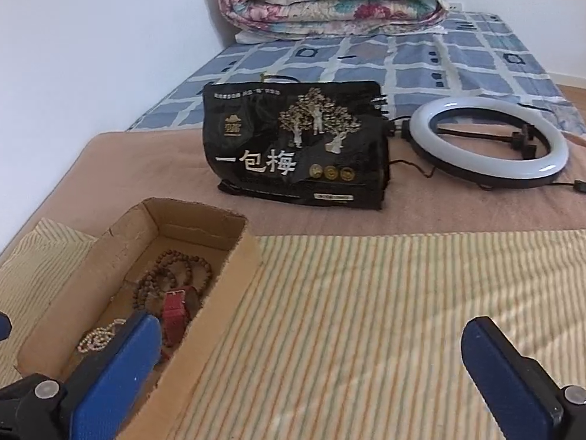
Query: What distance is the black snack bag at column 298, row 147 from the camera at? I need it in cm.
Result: 43.7 cm
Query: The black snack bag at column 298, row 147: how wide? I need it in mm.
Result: 153 mm
